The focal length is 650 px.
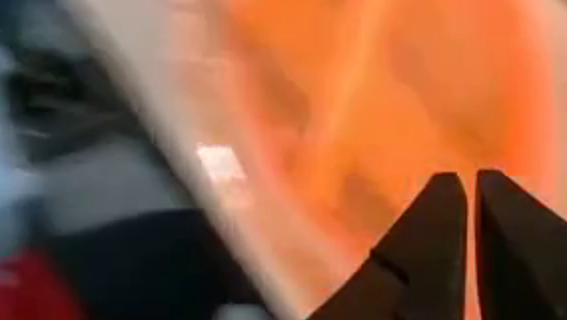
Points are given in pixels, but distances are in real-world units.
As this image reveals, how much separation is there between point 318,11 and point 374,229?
0.224 feet

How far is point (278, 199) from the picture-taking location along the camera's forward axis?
24.2 cm

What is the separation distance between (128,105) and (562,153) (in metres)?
0.234

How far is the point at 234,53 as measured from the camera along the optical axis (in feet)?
0.773

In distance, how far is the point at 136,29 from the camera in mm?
298

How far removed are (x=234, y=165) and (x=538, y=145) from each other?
0.141 meters

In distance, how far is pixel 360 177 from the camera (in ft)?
0.651

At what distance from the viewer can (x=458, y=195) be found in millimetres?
92

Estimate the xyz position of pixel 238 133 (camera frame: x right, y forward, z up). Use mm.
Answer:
(-16, 251, 11)

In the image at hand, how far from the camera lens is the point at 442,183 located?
0.319ft

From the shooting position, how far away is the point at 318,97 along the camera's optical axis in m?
0.203

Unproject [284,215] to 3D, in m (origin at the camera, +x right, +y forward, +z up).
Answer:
(0.002, 0.241, -0.019)

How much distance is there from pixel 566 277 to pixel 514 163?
88mm

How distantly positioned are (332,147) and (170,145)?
0.387 ft

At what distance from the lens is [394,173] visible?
18.5 centimetres

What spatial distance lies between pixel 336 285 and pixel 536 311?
0.538 ft

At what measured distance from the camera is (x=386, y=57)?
0.173 m

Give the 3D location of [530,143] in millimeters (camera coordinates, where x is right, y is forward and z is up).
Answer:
(57, 144, 4)
